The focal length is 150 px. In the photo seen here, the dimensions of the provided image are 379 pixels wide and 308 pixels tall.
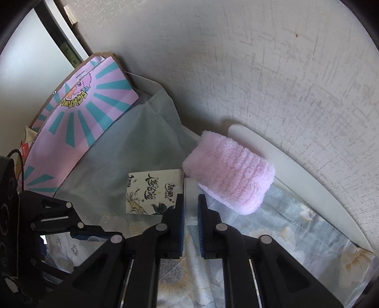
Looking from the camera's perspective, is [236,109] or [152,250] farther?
[236,109]

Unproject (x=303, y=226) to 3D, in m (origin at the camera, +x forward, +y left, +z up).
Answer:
(0.102, -0.117, -0.067)

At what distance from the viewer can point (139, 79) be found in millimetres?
197

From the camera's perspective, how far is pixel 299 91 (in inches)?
2.55

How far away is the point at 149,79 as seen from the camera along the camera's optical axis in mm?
184

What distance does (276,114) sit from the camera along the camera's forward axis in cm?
9.7

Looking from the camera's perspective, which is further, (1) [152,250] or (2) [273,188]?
(2) [273,188]

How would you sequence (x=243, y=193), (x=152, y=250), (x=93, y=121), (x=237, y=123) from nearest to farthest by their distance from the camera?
(x=152, y=250)
(x=243, y=193)
(x=237, y=123)
(x=93, y=121)

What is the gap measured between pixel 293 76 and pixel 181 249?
11.9cm

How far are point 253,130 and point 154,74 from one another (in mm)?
144

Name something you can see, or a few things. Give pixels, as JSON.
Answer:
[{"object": "pink fluffy roll", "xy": [229, 175]}, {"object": "translucent white ring", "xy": [190, 190]}]

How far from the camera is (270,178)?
10.1cm

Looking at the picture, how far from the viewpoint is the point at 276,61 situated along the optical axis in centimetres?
6.1

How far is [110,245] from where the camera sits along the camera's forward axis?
0.06 meters

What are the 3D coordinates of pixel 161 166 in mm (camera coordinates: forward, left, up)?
(161, 31, -6)

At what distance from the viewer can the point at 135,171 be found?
16.4 cm

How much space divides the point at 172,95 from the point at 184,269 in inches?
8.20

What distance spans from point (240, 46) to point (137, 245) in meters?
0.14
